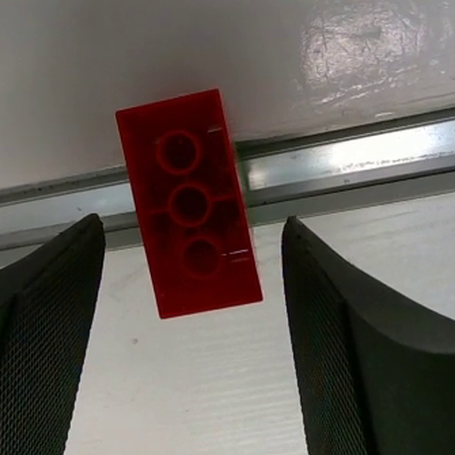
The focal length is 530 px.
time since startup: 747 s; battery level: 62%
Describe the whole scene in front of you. A red plastic brick with three round tubes inside lies across a metallic strip that runs over a pale surface. Two dark, textured gripper fingers are on either side of it. There is a bright patch of reflected light on the shiny surface near the top right.
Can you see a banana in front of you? No, there isn't one.
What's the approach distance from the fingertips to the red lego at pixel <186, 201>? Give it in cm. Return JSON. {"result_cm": 1.0}
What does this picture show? It shows a red plastic toy brick, hollow side up, between two black gripper fingers on a pale surface.
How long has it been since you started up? 747 seconds.
